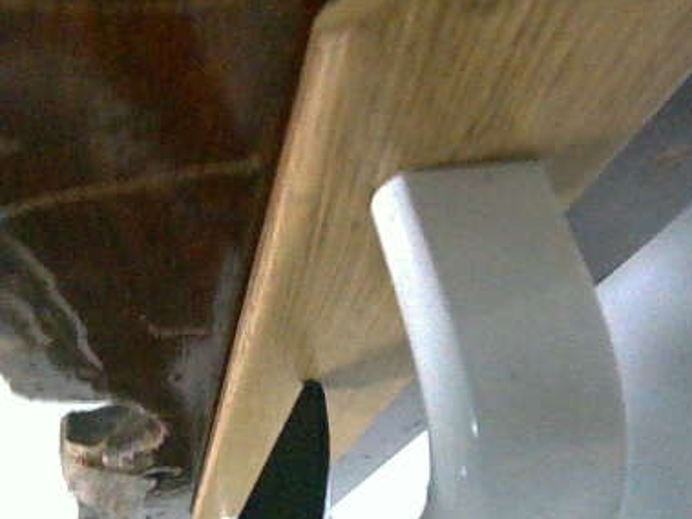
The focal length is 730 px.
What lateral correction lines the TCP up with the plate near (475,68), in millimetres? Use a full sentence.
The side-to-side move that centers the gripper on the plate is 5 millimetres right.
How far above or below the gripper's pointing line does the plate sit in the in-hand camera, in millimetres? Use a full sentence.
The vertical component of the plate's offset from the gripper axis, in the wrist image, is 55 millimetres up.
How far apart sideways are the gripper tips and the curved handle, and in what direction, in millimetres? Use a full sentence.
The left-right offset of the curved handle with respect to the end effector is 9 millimetres right.
